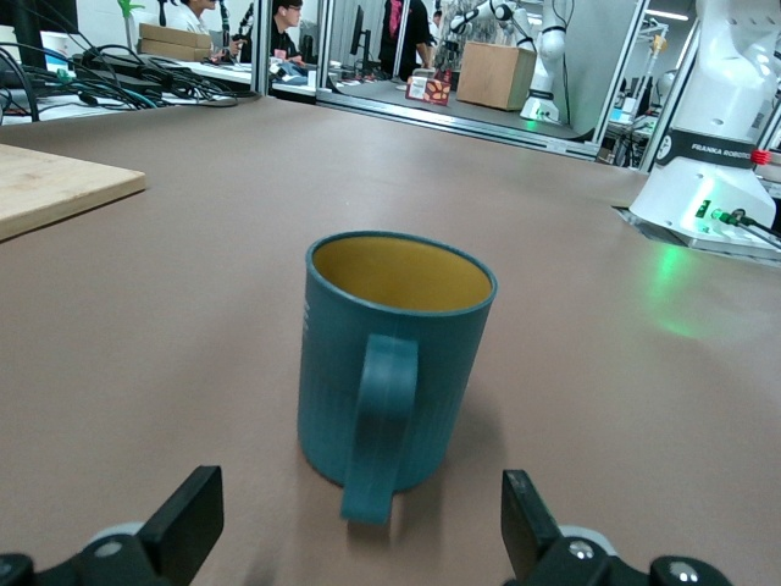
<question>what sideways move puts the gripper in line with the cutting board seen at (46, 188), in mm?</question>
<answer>306 millimetres to the left</answer>
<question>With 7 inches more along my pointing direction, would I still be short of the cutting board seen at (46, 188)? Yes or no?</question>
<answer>yes</answer>
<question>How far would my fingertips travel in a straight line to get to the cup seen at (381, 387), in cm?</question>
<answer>3.6 centimetres</answer>
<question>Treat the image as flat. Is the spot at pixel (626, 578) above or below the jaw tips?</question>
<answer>below</answer>
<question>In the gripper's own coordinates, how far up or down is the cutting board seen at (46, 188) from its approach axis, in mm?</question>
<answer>138 millimetres up</answer>
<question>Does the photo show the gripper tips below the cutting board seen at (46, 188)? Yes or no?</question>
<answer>yes</answer>
